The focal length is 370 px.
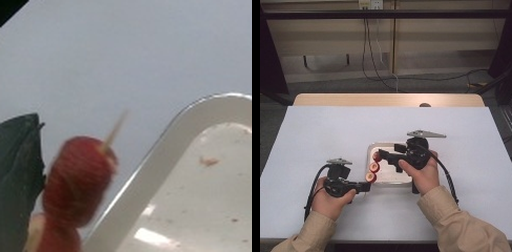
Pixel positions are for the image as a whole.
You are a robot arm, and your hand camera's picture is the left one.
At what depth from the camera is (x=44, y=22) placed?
0.418m

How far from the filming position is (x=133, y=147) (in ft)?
0.787

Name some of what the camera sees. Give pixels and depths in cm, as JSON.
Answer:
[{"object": "tray", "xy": [203, 106], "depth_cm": 21.6}]

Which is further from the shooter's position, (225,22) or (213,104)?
(225,22)

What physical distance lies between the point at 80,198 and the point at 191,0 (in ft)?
0.880

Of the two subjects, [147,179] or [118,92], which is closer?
[147,179]

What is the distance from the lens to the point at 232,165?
198 millimetres

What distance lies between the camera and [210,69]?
0.257 meters

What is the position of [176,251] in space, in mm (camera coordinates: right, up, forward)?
(24, -61, 181)

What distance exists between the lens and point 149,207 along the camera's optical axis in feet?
0.668

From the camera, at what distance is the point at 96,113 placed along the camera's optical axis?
10.91 inches

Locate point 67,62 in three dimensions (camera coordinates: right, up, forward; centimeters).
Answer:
(-5.4, 5.9, 34.1)

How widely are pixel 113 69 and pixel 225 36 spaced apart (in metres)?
0.092

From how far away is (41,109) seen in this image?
310mm

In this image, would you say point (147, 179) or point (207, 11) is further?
point (207, 11)

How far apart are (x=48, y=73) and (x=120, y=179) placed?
0.155m

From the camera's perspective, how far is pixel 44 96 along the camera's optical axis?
0.320 metres

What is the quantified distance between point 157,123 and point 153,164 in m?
0.045
